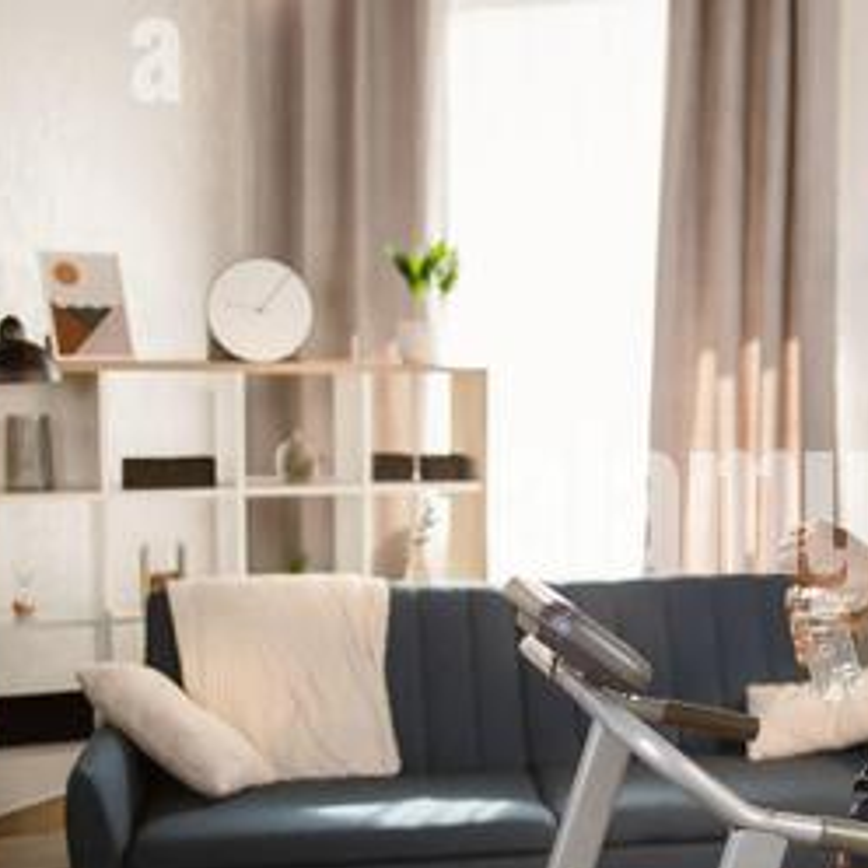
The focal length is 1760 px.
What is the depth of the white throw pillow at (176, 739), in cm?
343.1
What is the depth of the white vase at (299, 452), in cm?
438.7
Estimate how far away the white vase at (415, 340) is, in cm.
441.4
